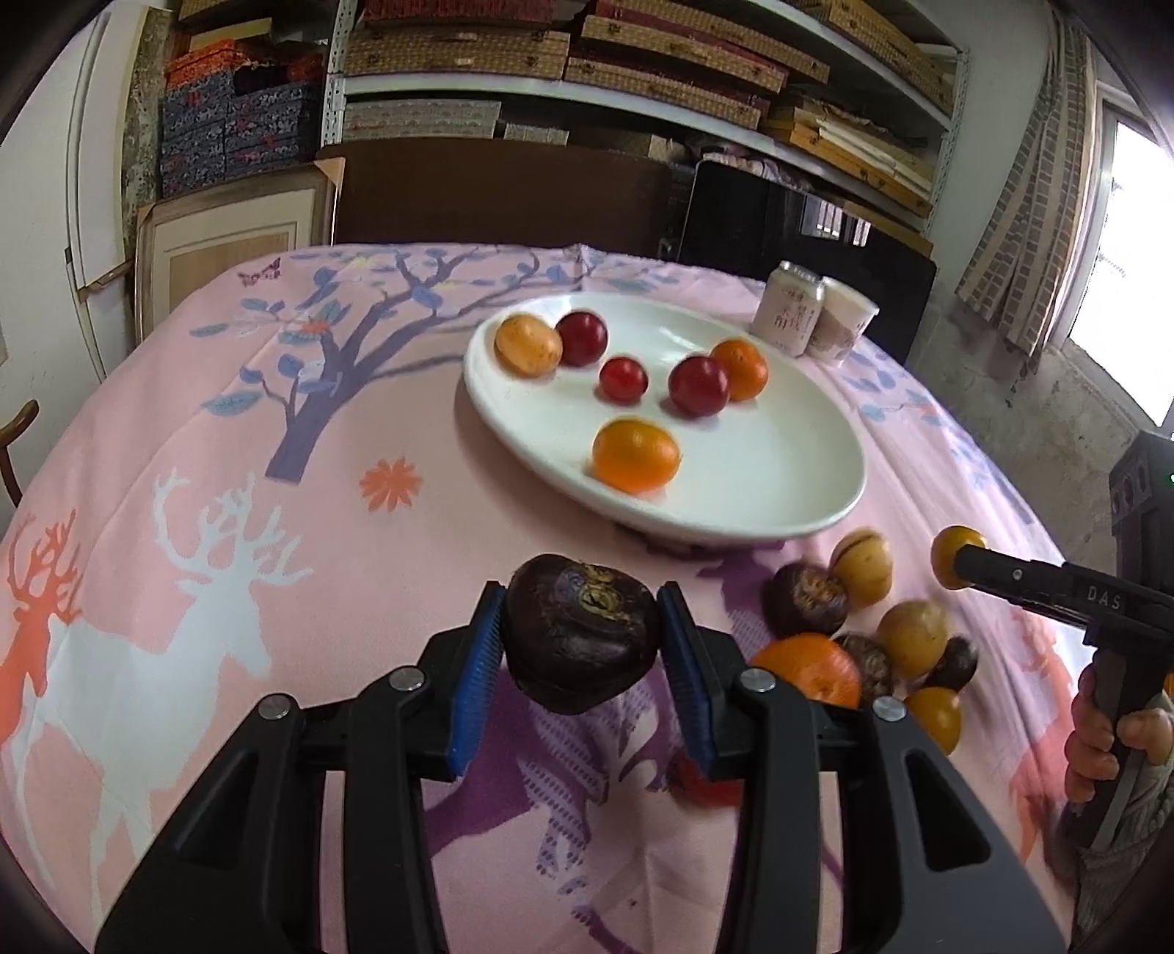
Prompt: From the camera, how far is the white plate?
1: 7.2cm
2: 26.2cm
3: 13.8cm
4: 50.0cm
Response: 2: 26.2cm

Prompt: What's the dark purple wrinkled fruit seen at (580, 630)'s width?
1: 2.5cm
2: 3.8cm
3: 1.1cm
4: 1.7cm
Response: 2: 3.8cm

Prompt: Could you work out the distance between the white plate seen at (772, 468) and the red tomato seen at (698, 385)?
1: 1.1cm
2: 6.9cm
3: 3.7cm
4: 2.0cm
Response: 2: 6.9cm

